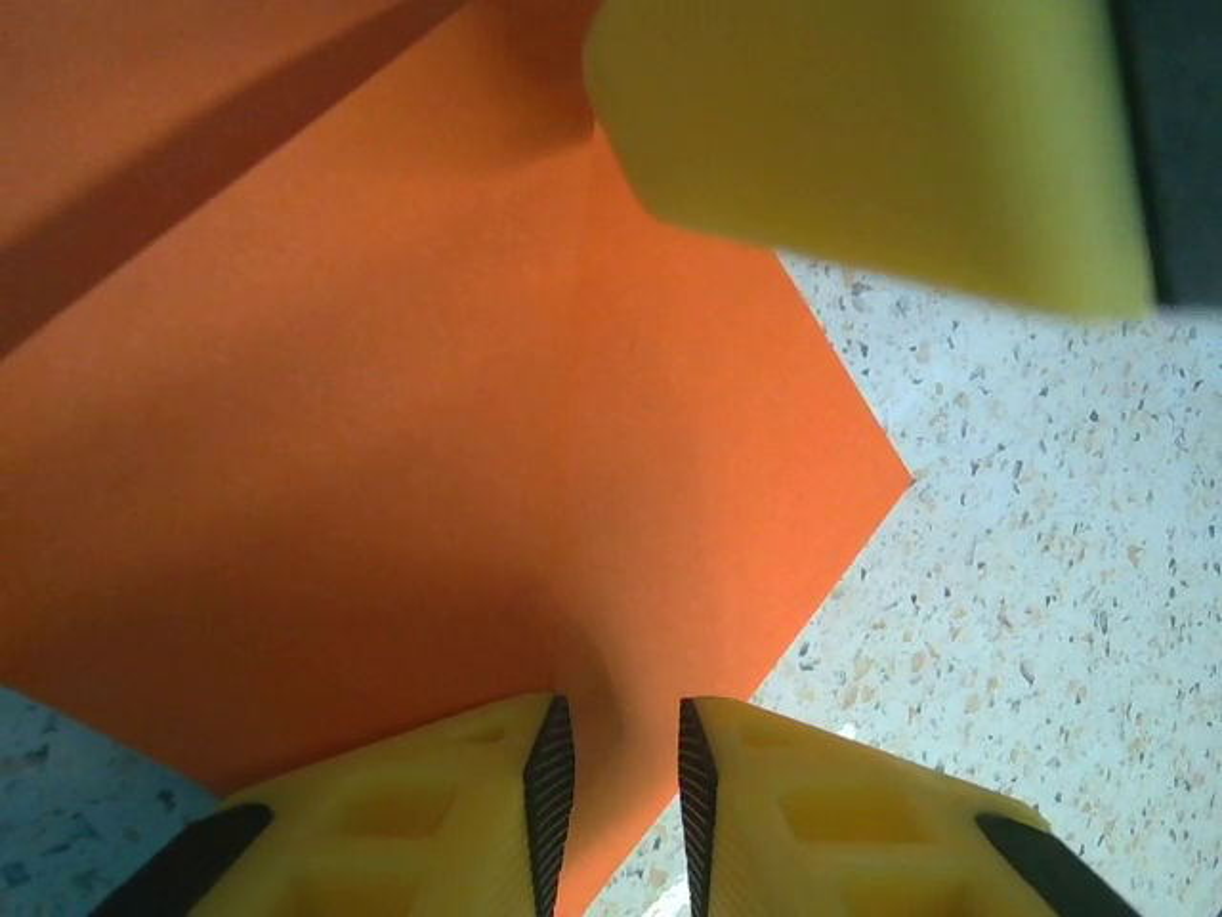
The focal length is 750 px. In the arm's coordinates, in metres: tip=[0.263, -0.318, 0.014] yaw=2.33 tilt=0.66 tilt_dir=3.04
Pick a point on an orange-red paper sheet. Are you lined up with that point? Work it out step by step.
Orange-red paper sheet: at (417, 438)
Going straight down, the gripper lands at: (601, 716)
Error right in the image ≈ -0.024 m
Error up in the image ≈ 0.038 m
Image right, in the arm's axes = (cos(yaw), sin(yaw)) = (cos(2.33), sin(2.33)) = (-0.688, 0.725)
Image up, in the arm's axes = (-sin(yaw), cos(yaw)) = (-0.725, -0.688)
Move = error right * image right + error up * image up = -0.024 * (-0.688, 0.725) + 0.038 * (-0.725, -0.688) = (-0.011, -0.044) m
Goal = tip + move = (0.263, -0.318) + (-0.011, -0.044) = (0.252, -0.362) m
Distance to move = sqrt((-0.011)^2 + (-0.044)^2) = 0.045 m
Lined up (within 0.02 m)? 0.045 >= 0.02, so no
